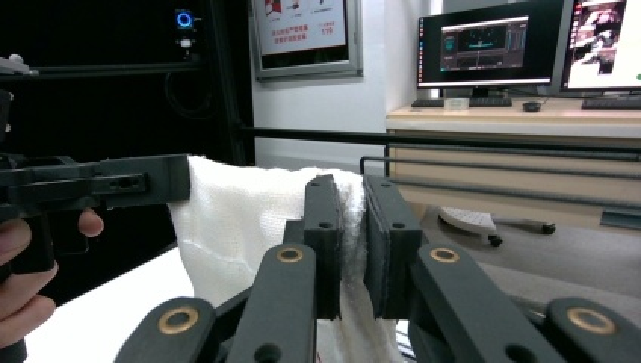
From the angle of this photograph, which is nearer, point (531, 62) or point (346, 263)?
point (346, 263)

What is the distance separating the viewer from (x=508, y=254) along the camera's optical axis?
165.1 cm

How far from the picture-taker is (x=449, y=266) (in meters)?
0.066

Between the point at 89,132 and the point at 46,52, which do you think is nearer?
the point at 46,52

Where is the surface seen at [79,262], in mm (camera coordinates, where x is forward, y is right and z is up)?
(1419, -1047, -354)

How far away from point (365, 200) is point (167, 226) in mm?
1870

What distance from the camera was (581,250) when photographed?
1.640 meters

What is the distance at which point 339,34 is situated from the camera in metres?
1.468

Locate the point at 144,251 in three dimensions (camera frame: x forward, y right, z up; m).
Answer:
(1.670, -0.896, -0.361)

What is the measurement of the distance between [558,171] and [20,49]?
1913 millimetres

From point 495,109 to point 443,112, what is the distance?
21.5 cm

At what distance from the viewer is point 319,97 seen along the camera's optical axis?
5.366 feet

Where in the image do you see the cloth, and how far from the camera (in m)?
[241,220], 0.147 m

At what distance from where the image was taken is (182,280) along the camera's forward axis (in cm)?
58.7

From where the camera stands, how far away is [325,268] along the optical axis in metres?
0.077

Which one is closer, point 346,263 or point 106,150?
point 346,263

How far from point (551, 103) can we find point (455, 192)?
54.8 cm

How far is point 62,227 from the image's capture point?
0.180m
